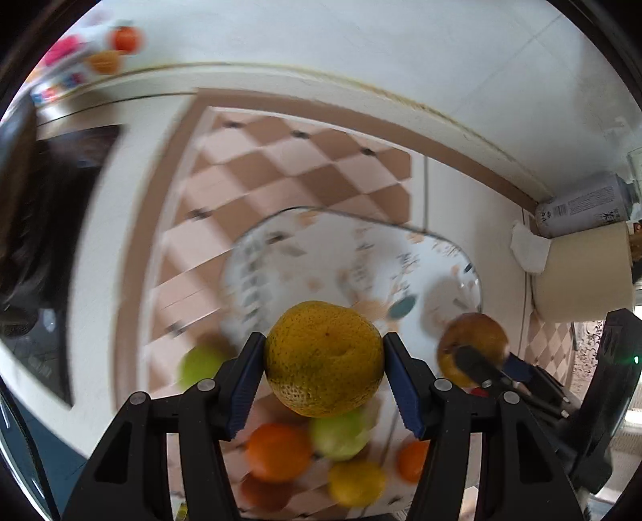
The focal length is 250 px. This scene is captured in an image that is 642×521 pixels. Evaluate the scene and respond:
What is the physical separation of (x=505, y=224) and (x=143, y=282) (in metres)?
0.493

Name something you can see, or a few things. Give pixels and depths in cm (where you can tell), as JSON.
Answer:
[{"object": "white wall", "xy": [361, 48]}, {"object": "counter", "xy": [304, 160], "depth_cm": 25.5}, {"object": "yellow-green citrus", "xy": [324, 357], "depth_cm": 9.4}, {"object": "apple", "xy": [474, 341], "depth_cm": 15.2}]

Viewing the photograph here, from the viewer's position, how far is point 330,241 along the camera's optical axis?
0.776ft

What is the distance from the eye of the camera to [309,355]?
0.095m

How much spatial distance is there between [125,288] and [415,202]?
1.139 ft

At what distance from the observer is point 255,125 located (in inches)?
9.82

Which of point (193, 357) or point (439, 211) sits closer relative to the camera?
point (193, 357)

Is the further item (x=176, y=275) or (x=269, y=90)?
(x=269, y=90)

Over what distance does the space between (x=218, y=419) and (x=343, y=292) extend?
0.186 m

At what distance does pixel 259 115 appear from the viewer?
0.826 ft

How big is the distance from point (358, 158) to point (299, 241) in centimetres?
12.9

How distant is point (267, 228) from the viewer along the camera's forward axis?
0.708 ft

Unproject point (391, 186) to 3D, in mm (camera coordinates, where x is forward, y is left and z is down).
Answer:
(270, -80, -101)

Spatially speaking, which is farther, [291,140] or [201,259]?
[291,140]

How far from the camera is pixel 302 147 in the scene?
0.256 m

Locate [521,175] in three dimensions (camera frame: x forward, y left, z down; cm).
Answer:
(29.3, -33.6, -16.5)

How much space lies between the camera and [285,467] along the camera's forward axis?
0.171 meters

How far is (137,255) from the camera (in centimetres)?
20.9
